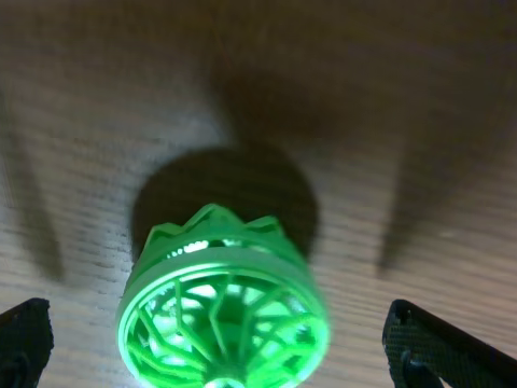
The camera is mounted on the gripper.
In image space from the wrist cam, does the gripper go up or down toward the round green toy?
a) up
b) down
a) up
